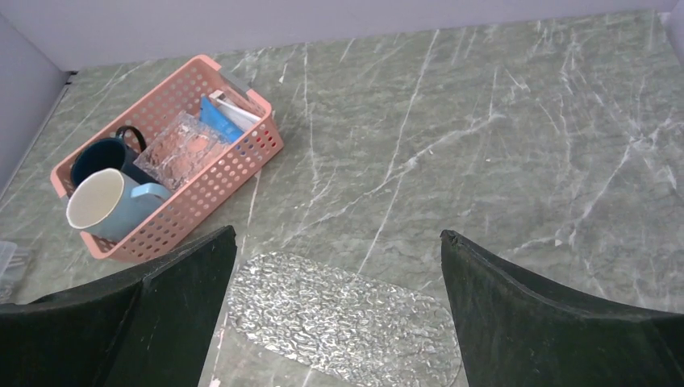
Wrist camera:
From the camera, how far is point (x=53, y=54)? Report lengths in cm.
76.6 centimeters.
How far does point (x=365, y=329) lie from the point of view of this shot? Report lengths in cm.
40.8 centimeters.
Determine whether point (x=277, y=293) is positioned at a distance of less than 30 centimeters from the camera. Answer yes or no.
No.
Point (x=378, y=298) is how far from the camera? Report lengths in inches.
16.6 inches.
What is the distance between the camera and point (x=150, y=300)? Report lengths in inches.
3.5 inches.
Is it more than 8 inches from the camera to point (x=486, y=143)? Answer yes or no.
Yes.
